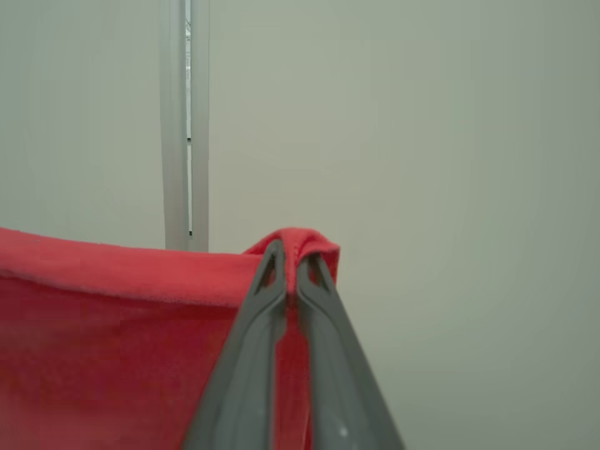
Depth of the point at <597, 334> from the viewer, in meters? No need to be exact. ~0.49 m
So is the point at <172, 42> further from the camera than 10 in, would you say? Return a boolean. true
